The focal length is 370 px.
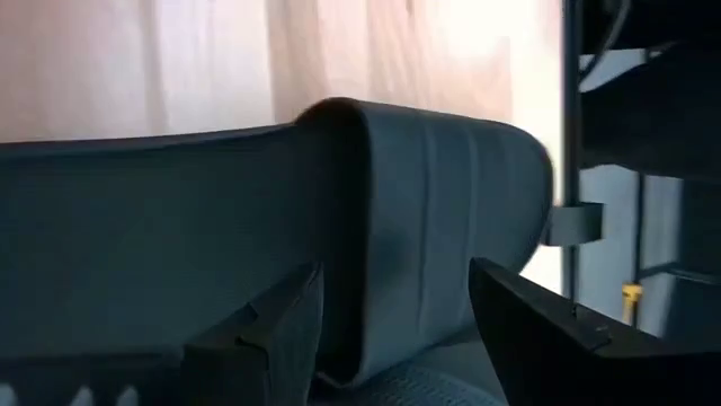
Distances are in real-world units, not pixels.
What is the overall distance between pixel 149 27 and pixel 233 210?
7.4 centimetres

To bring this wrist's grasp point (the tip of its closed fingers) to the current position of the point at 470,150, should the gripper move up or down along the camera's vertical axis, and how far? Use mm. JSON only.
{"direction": "up", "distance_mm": 45}

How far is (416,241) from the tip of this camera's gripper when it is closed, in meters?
0.044

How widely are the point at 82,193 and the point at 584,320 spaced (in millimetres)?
154

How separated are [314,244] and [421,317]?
0.056 meters

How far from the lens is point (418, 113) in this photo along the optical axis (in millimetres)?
152

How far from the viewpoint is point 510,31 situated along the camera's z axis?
8.24 inches

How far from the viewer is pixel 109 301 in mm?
133

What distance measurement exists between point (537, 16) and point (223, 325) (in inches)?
9.52

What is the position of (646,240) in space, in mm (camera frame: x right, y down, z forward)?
(1245, 148, 1590)

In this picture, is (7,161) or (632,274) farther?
(632,274)

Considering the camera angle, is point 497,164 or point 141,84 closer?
point 141,84

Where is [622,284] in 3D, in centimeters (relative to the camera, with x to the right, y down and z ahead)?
(111.6, 33.5, 155.7)

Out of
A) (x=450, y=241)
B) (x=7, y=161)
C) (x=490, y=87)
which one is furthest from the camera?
(x=490, y=87)

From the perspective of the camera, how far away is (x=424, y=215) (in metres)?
0.153

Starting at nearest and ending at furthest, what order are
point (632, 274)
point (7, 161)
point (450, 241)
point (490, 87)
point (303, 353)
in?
point (303, 353)
point (7, 161)
point (450, 241)
point (490, 87)
point (632, 274)

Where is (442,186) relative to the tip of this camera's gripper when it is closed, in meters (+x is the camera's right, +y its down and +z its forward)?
(0.024, -0.028, 0.048)

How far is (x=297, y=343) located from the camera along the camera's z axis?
76 mm

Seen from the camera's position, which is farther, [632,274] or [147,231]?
[632,274]

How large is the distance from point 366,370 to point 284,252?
0.059 meters

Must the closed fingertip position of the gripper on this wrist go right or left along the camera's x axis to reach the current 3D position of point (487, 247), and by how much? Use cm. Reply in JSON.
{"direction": "right", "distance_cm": 5.1}

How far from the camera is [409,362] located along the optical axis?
158 mm

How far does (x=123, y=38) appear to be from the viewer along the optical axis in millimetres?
130

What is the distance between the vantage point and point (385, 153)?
139 millimetres

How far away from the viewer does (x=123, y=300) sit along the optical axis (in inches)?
5.29

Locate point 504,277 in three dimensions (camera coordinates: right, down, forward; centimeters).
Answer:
(3.4, 1.7, 8.9)

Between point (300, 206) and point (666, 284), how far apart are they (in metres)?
2.146
